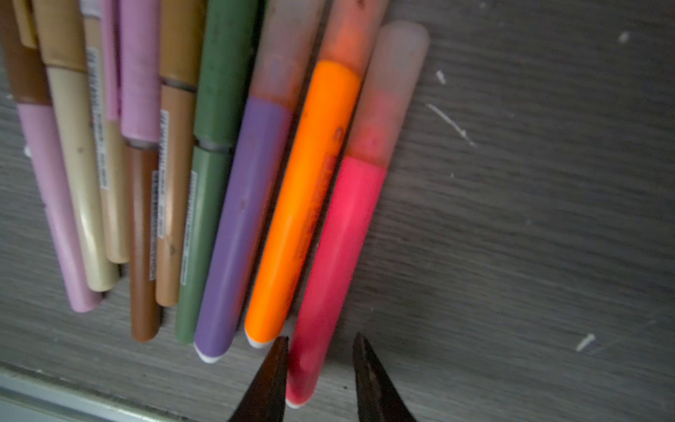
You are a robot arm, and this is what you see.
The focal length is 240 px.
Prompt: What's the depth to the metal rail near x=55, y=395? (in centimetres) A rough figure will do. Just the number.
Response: 13

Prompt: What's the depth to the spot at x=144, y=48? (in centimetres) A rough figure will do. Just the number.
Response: 7

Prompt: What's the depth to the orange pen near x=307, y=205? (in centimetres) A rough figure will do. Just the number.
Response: 8

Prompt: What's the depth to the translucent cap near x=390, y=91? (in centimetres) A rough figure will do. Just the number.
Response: 7

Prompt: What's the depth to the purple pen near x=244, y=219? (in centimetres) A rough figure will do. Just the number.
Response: 8

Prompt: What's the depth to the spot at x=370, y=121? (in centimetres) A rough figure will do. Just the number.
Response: 7

